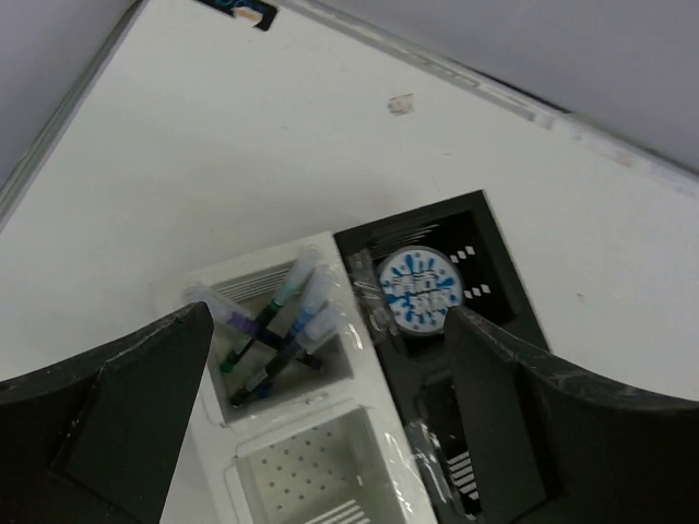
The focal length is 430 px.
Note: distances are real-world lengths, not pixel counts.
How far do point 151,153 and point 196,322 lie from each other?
29.6cm

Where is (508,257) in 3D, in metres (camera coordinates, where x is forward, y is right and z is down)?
(0.277, 0.108, -0.006)

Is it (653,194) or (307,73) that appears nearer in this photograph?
(307,73)

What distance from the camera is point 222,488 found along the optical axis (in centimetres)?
21.6

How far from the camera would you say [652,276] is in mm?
451

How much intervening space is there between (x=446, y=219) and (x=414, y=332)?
0.256 ft

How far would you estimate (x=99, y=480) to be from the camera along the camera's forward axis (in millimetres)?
85

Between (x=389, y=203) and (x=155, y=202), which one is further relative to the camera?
(x=389, y=203)

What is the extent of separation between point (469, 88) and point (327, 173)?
19.7cm

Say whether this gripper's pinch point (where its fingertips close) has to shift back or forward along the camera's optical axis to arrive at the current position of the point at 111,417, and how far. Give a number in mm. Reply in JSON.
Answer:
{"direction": "back", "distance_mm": 60}

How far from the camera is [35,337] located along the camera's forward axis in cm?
33.1

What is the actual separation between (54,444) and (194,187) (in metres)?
0.34

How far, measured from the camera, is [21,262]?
1.120 ft

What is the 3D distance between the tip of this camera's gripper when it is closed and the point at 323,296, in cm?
9.5

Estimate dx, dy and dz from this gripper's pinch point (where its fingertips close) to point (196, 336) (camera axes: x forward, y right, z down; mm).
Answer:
(-11, -42, 6)

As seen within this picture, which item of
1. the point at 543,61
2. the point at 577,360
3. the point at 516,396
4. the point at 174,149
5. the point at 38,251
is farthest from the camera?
the point at 543,61

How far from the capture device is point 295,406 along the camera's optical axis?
230 millimetres

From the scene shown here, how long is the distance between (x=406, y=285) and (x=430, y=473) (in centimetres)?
11.8

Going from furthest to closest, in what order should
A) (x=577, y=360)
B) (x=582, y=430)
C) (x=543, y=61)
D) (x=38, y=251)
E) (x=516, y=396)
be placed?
1. (x=543, y=61)
2. (x=577, y=360)
3. (x=38, y=251)
4. (x=516, y=396)
5. (x=582, y=430)

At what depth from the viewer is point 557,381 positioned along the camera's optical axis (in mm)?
79

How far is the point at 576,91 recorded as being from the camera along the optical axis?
47.1cm

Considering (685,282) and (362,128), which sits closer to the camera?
(362,128)

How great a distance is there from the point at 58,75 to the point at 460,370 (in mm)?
453

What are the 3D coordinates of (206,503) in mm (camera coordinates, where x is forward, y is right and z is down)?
(327, -103, 183)

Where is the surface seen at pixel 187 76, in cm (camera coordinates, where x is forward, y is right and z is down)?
(40.4, -14.6, -17.9)

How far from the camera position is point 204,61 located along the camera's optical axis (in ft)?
1.35

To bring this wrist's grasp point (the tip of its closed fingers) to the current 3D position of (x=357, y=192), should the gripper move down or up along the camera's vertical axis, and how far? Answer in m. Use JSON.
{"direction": "up", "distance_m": 0.087}
